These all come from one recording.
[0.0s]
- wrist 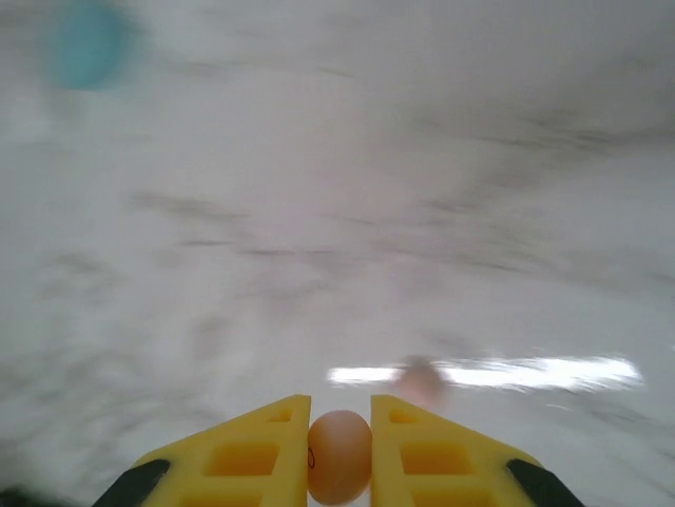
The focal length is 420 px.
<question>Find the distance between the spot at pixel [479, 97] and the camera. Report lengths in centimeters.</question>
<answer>16.6 cm</answer>
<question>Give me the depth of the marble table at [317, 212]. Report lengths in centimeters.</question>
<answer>21.2 cm</answer>
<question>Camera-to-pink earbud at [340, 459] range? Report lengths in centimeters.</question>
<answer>7.9 cm</answer>
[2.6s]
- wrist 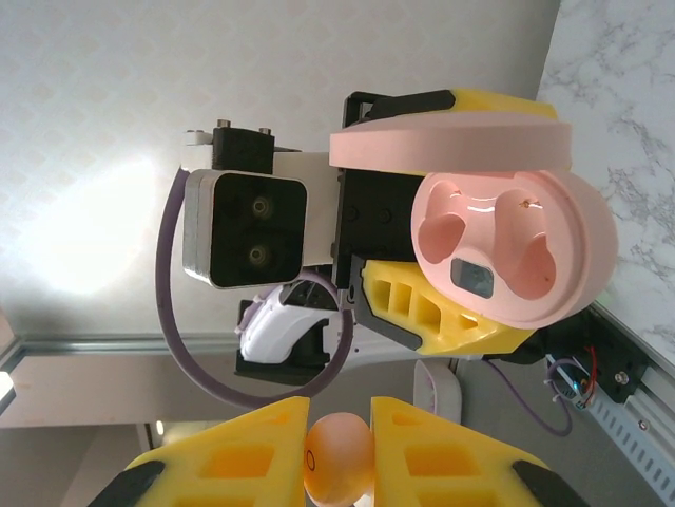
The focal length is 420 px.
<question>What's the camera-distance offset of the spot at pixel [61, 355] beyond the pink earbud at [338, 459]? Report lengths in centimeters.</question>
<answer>74.9 cm</answer>
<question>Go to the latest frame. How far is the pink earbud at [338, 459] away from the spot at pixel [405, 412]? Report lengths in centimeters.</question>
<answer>1.6 cm</answer>
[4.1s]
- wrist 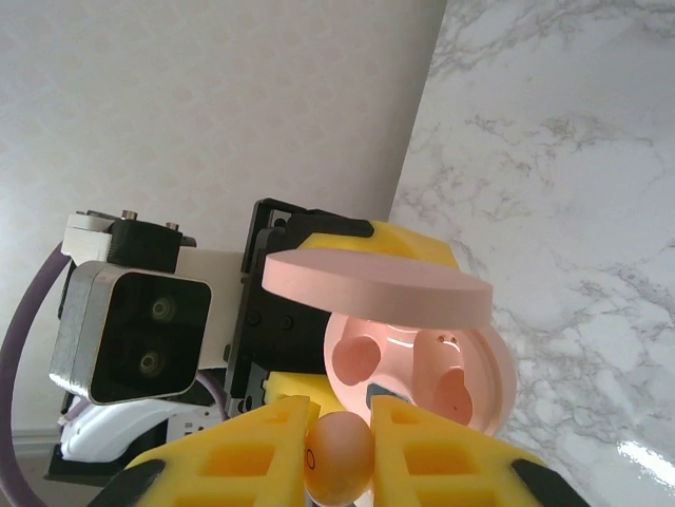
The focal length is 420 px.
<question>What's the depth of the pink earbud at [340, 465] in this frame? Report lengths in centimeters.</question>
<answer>7.8 cm</answer>
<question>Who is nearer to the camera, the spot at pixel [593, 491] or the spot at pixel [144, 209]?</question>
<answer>The spot at pixel [593, 491]</answer>
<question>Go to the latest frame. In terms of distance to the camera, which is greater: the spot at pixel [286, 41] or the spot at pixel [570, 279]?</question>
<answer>The spot at pixel [286, 41]</answer>
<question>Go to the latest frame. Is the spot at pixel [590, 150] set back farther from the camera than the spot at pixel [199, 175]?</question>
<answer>Nope</answer>
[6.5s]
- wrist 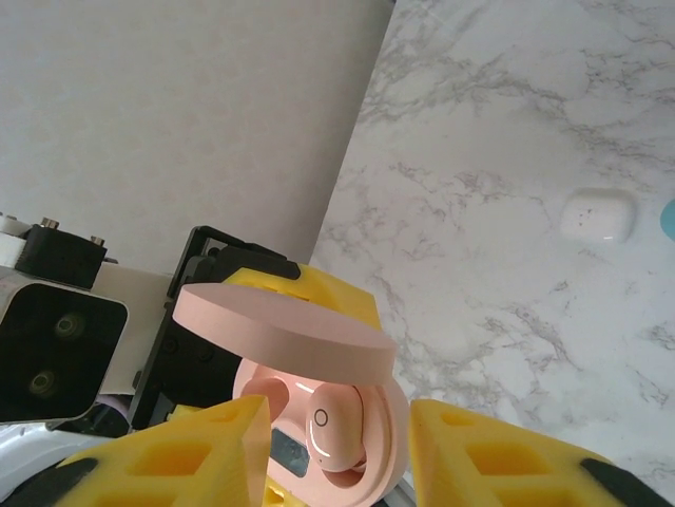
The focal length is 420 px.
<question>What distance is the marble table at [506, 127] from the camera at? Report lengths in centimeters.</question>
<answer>49.0 cm</answer>
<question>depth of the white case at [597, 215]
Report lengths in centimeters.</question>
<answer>37.7 cm</answer>
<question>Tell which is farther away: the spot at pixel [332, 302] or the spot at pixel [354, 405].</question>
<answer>The spot at pixel [332, 302]</answer>
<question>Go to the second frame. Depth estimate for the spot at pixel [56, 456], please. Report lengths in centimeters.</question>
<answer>238.0 cm</answer>
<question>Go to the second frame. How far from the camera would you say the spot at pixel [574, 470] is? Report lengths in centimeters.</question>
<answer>55.5 cm</answer>
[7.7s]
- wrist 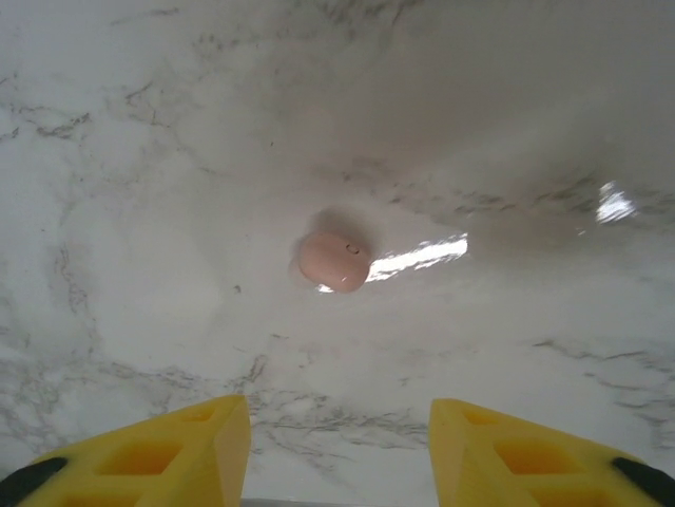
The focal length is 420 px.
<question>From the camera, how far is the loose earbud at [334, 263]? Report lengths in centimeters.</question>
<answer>12.8 cm</answer>
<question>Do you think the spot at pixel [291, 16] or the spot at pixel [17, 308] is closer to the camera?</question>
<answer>The spot at pixel [291, 16]</answer>
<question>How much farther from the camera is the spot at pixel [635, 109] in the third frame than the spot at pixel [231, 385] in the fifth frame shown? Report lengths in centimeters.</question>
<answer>18.8 cm</answer>
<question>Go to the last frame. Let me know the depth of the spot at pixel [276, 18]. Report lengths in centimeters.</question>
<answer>10.4 cm</answer>
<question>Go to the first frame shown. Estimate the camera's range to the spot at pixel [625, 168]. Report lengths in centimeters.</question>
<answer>14.8 cm</answer>
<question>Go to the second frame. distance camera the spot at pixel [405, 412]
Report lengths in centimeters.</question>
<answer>8.1 cm</answer>
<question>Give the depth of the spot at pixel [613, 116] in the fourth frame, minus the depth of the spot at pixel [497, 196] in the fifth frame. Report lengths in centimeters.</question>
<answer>28.6 cm</answer>
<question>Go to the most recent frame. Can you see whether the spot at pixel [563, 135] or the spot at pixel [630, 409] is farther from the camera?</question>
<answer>The spot at pixel [630, 409]</answer>
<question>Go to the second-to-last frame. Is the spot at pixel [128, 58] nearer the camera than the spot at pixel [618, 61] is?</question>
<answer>Nope</answer>
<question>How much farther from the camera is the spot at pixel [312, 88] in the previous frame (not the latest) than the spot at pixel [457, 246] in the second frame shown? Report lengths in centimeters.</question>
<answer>66.2 cm</answer>
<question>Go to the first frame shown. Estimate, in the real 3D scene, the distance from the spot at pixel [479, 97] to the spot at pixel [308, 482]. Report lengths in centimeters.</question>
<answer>15.1 cm</answer>
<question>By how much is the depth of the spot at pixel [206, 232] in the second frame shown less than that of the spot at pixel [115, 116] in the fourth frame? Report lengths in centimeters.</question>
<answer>47.0 cm</answer>
